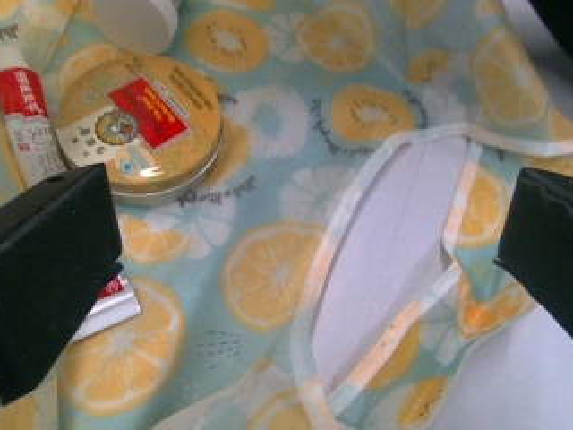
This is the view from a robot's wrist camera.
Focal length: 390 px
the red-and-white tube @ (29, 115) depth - 16.3 cm
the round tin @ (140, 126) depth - 16.7 cm
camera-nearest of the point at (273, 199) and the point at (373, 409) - The point at (373, 409)
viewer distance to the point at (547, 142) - 20.4 cm
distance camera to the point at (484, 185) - 21.0 cm
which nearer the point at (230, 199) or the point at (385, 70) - The point at (230, 199)
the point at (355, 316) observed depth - 17.2 cm
